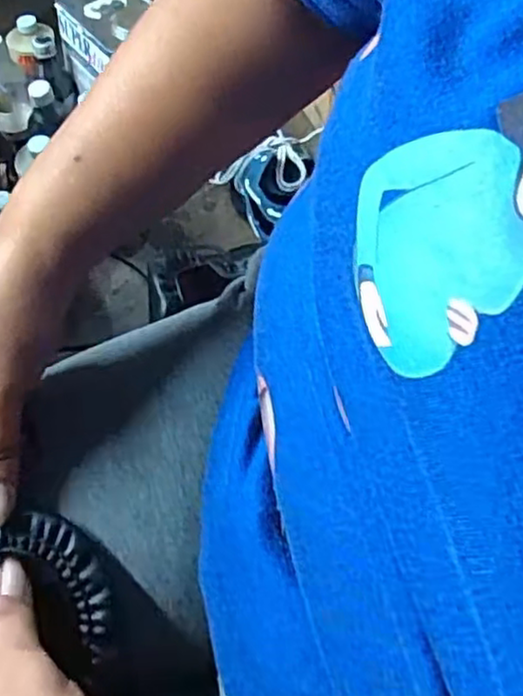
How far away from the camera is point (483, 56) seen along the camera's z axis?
15.5 centimetres

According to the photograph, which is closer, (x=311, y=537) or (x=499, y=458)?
(x=499, y=458)

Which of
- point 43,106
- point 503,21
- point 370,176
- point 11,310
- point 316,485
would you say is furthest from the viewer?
point 43,106

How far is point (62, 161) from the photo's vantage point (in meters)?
0.270

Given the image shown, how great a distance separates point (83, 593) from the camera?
30.2 cm

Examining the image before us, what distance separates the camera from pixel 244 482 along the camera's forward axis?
0.281 meters

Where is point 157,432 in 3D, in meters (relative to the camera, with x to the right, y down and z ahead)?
(-0.050, 0.037, 0.324)

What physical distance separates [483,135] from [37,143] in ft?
2.351

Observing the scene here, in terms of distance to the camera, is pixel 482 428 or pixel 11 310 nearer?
pixel 482 428

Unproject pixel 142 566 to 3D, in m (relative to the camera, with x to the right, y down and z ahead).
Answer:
(-0.055, 0.092, 0.319)

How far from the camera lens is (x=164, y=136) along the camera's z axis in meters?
0.273

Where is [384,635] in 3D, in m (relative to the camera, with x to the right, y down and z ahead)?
(0.028, 0.069, 0.203)

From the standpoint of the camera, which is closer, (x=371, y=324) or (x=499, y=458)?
(x=499, y=458)

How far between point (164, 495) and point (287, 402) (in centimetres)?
11.3

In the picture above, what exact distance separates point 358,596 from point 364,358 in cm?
6.6

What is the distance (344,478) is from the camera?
0.683 ft

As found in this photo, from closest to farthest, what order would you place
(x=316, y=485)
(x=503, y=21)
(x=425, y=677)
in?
(x=503, y=21) < (x=425, y=677) < (x=316, y=485)

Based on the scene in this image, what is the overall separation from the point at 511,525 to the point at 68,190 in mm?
197

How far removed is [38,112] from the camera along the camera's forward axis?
0.801 m

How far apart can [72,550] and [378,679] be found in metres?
0.141

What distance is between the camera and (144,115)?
267 millimetres

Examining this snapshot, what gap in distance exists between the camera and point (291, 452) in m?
0.232
